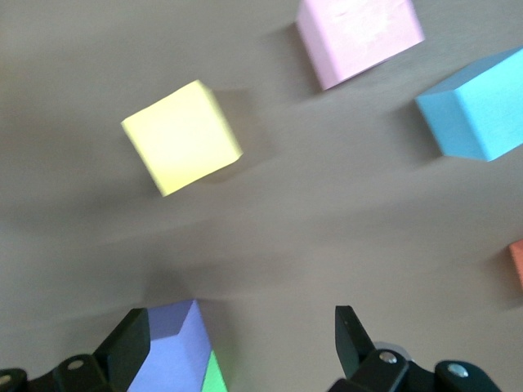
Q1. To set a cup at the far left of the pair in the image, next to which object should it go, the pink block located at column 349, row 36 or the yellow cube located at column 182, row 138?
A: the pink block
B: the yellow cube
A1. B

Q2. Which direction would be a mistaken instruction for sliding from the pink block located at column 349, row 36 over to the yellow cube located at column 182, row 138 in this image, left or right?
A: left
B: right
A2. B

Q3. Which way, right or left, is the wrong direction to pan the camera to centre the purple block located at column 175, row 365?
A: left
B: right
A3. B

